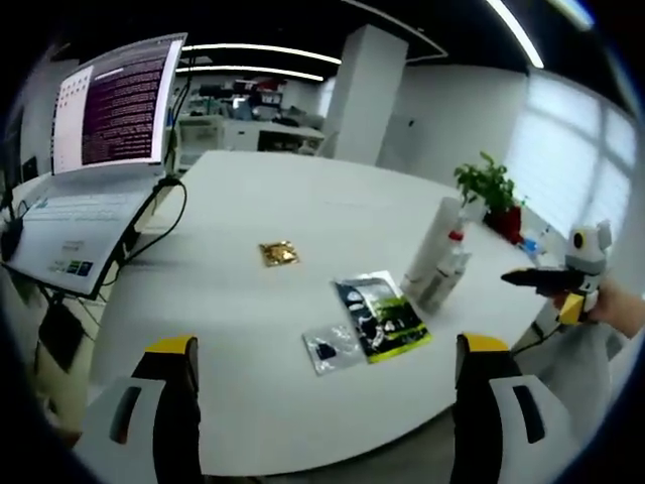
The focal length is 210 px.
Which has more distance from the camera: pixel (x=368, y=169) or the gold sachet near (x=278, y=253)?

Pixel (x=368, y=169).

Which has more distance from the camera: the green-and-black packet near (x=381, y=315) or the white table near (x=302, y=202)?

The white table.

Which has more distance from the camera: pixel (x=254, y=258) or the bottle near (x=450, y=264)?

Pixel (x=254, y=258).

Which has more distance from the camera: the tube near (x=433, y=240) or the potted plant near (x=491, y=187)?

The potted plant.

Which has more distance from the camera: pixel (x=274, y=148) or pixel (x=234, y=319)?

Pixel (x=274, y=148).

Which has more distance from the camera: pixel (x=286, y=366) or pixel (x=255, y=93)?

Pixel (x=255, y=93).

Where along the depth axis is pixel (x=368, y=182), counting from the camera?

Approx. 94.4 cm.

